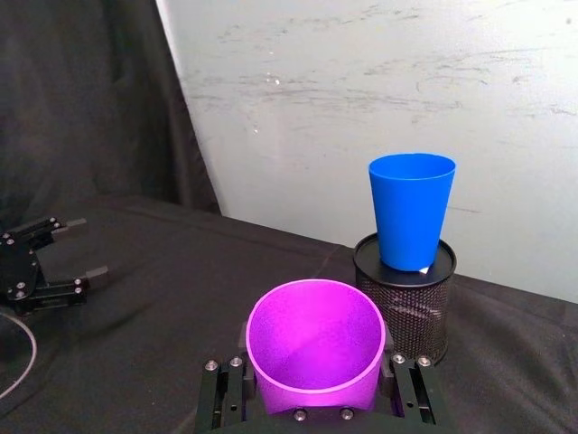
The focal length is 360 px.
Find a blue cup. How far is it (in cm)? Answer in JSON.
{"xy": [410, 183], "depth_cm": 24.4}
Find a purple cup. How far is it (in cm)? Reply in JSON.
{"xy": [316, 336], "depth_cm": 16.8}
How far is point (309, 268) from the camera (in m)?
0.467
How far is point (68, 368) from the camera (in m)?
0.360
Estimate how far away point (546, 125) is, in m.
0.523
